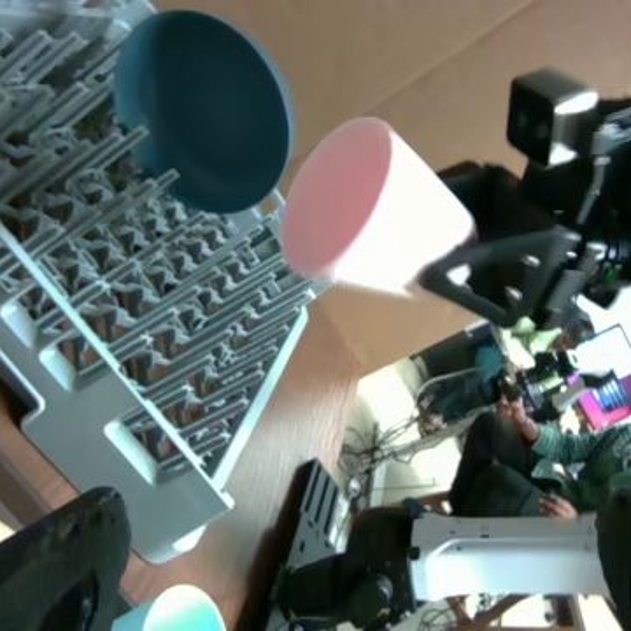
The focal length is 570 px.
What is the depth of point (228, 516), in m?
0.586
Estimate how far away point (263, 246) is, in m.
0.823
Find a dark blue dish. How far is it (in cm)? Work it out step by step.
Position in the image: (200, 88)
Opposite edges: (123, 43), (282, 175)
Apparent size = √((282 - 123)² + (175 - 43)²) = 207 px
True size ≈ 20.0 cm
Depth = focal length · true size / apparent size = 570 · 20.0 / 207 = 55.1 cm
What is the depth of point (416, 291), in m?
0.291
